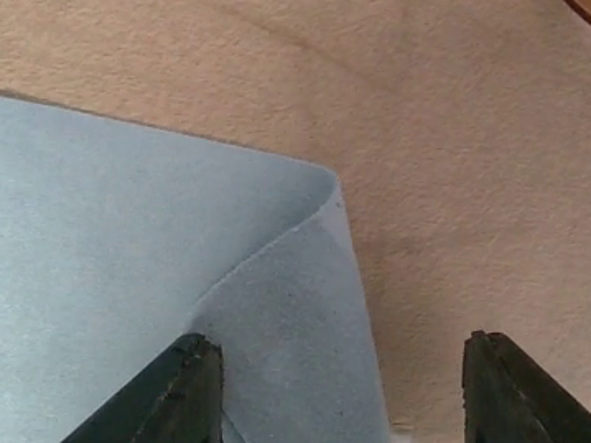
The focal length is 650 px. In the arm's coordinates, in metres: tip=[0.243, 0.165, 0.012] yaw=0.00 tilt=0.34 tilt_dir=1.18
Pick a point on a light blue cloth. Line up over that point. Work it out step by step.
Light blue cloth: pixel (15, 251)
Spot straight below the gripper: (340, 363)
Gap right in the image ≈ -0.046 m
Gap up in the image ≈ 0.019 m
Image right, in the arm's axes = (cos(yaw), sin(yaw)) = (cos(0.00), sin(0.00)) = (1.000, 0.000)
Image up, in the arm's axes = (-sin(yaw), cos(yaw)) = (0.000, 1.000)
Move = gap right × image right + gap up × image up = -0.046 × (1.000, 0.000) + 0.019 × (0.000, 1.000) = (-0.046, 0.019) m
Target = tip + move = (0.243, 0.165) + (-0.046, 0.019) = (0.197, 0.184) m
Length of the move = √((-0.046)² + 0.019²) = 0.050 m
Lined up to begin with (within 0.02 m)? 0.050 ≥ 0.02, so no
